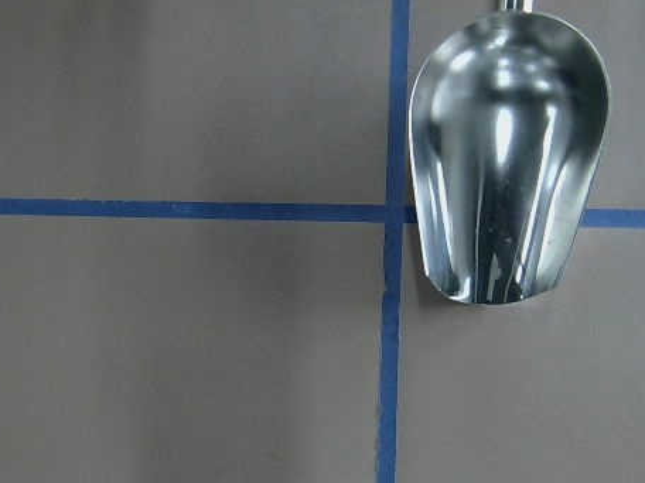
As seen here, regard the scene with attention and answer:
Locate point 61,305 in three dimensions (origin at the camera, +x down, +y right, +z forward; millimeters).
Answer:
(38, -154, 375)

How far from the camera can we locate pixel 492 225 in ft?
1.15

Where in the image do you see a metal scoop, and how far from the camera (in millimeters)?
(508, 153), 350 millimeters

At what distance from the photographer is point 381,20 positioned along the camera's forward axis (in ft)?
1.28

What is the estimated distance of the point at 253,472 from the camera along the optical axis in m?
0.36

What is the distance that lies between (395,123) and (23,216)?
22.7 centimetres

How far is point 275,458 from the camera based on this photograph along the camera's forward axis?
1.180 feet

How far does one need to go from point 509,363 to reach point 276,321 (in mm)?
130

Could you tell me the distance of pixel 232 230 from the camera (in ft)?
1.24

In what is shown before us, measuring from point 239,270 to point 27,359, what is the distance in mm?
137

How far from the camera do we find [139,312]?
373 millimetres

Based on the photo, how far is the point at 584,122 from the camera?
1.123 ft

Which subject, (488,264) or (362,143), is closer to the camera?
(488,264)

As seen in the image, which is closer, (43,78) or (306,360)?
(306,360)

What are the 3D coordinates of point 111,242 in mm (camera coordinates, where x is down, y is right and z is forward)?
(0, -125, 379)

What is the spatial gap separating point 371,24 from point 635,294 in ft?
0.69

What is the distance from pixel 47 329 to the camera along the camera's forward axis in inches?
14.70
